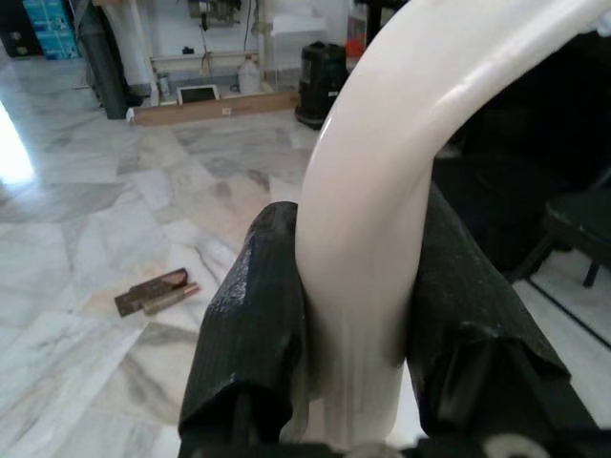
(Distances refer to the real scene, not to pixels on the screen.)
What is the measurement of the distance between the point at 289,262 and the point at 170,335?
101.1cm

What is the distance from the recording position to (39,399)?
0.849 metres

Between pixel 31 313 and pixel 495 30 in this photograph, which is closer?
pixel 495 30

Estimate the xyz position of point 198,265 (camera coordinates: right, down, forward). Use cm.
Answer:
(-33.1, 13.1, 119.0)

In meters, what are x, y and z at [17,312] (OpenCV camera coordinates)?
(-0.777, 0.242, 1.042)

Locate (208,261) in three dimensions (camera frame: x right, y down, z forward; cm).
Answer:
(-30.3, 12.1, 120.6)

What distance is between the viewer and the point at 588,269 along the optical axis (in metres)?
1.181

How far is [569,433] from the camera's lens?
0.072 m

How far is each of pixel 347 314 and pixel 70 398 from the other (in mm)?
1013

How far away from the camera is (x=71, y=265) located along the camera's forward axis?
1.192m

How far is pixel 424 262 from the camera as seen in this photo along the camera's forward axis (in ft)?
0.215

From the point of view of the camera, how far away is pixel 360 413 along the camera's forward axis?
79mm

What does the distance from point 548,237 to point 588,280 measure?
16.47 inches

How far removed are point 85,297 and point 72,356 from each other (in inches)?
7.82

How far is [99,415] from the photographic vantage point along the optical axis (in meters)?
0.819

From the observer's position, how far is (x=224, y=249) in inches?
49.36

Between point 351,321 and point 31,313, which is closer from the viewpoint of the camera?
point 351,321

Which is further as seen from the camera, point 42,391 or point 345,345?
point 42,391

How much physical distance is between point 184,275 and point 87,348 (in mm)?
298

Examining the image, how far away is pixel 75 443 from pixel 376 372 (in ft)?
3.107

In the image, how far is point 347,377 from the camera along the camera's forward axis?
0.073 metres
